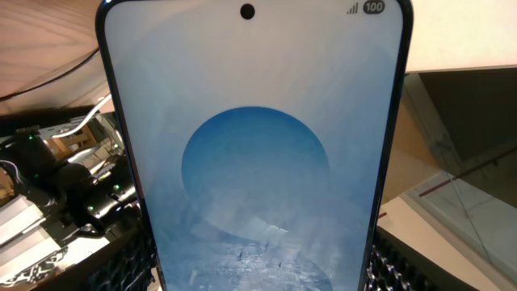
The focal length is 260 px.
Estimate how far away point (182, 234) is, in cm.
8.9
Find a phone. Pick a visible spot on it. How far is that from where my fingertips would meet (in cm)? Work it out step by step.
Where the fingertips would meet: pixel (258, 238), depth ≈ 9.5 cm
Phone: pixel (255, 82), depth ≈ 7.0 cm
Forward = object depth − fingertip depth = 7.0 − 9.5 = -2.5 cm
Right of the fingertips ≈ 0.0 cm
Down from the fingertips ≈ -5.1 cm
Straight-line distance = √(forward² + right² + down²) = √((-2.5)² + 0.0² + (-5.1)²) = 5.7 cm
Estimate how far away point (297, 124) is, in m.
0.073
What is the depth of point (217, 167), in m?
0.079
